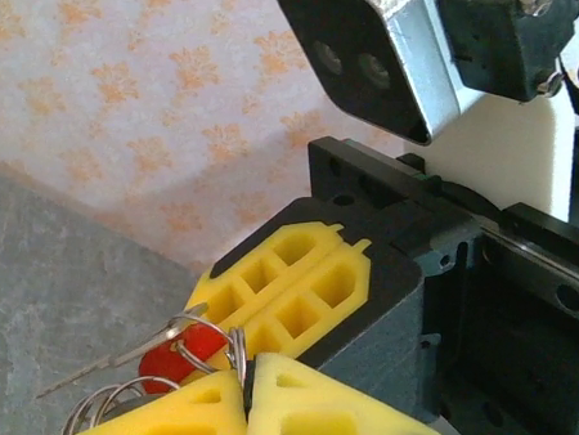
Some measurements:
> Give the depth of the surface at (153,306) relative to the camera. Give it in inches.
22.1
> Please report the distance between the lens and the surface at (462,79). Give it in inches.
4.5
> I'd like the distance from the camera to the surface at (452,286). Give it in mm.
135
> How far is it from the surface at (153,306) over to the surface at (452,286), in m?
0.475
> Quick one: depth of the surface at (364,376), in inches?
4.7
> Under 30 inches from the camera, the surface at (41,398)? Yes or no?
yes
